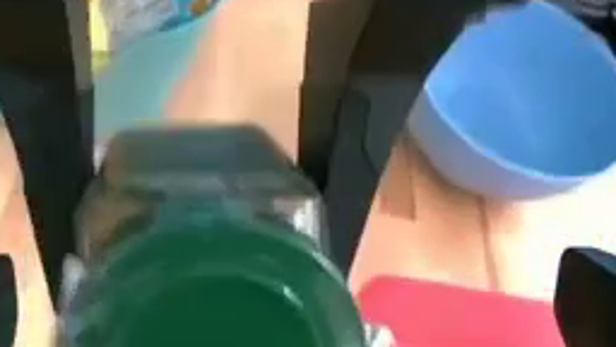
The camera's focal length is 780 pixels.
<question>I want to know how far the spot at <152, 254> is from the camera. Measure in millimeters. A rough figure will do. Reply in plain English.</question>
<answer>That's 105 mm.</answer>
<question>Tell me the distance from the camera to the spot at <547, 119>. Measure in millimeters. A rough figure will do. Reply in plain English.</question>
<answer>The spot at <547, 119> sits about 540 mm away.</answer>
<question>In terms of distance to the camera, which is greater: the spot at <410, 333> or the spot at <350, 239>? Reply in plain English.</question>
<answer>Looks like the spot at <410, 333>.</answer>
